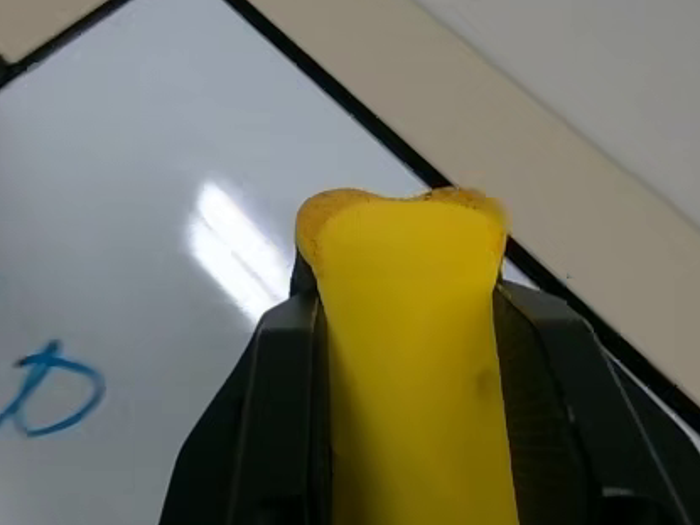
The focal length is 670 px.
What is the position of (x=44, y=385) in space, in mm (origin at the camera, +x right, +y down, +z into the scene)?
(-71, 28, 153)

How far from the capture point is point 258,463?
0.209 feet

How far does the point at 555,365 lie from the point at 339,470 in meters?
0.03

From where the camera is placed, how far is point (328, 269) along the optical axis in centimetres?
9.6

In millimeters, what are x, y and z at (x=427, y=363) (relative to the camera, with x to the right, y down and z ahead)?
(11, 14, 91)

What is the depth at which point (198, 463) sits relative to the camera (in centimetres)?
6.7

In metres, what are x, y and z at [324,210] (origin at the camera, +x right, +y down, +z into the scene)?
(-0.004, -0.008, 0.103)

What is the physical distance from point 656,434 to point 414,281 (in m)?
0.04

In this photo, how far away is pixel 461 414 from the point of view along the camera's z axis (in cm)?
8.9

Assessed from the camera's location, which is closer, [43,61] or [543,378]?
[543,378]

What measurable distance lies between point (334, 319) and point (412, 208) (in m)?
0.02

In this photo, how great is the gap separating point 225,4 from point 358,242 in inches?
4.89

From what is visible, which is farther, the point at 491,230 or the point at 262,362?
the point at 491,230

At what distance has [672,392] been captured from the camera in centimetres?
15.6

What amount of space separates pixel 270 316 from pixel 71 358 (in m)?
0.09

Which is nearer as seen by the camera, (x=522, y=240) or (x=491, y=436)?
(x=491, y=436)

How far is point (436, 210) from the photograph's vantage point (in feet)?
0.34

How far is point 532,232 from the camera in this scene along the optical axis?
17.3 cm

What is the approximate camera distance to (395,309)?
95 mm

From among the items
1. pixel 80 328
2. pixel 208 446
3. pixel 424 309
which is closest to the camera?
pixel 208 446

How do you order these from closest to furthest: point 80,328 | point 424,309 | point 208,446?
point 208,446 < point 424,309 < point 80,328

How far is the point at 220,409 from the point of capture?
0.238 ft
